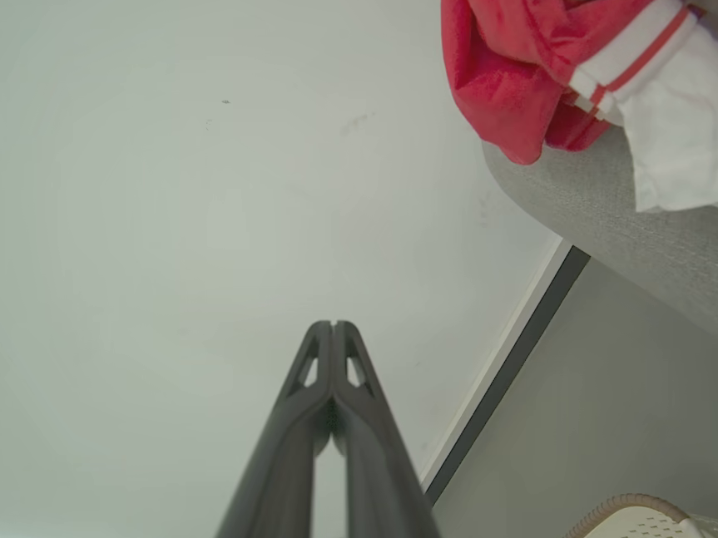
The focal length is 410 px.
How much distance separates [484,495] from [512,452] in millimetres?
124

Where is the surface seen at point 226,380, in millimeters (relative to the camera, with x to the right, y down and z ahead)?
(-223, 188, 666)

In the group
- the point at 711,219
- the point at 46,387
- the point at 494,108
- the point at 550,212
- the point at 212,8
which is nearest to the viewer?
the point at 711,219

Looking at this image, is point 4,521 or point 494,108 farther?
point 4,521

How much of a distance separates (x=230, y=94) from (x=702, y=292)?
0.51m

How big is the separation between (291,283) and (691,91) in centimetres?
53.2

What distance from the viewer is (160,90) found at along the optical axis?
51.1cm

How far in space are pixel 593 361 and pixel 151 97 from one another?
2.488ft

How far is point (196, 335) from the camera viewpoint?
632mm

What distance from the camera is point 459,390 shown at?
0.74 m

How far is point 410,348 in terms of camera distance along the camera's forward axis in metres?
0.70

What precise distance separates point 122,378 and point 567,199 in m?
0.67

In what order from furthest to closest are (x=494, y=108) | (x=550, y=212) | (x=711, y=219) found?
(x=550, y=212) → (x=494, y=108) → (x=711, y=219)

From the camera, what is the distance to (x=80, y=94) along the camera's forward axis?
19.62 inches

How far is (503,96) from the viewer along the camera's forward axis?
0.715 feet

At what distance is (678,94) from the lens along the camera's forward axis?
148 millimetres

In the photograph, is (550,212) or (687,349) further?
(687,349)

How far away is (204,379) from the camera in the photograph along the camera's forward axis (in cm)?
66.0

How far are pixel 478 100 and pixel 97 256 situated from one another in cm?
55.7

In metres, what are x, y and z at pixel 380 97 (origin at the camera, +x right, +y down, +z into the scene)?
(0.026, -0.220, 0.555)

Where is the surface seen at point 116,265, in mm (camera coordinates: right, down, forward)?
(-350, -5, 576)

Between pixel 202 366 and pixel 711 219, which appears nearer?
pixel 711 219

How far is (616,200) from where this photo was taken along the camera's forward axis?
0.770 ft
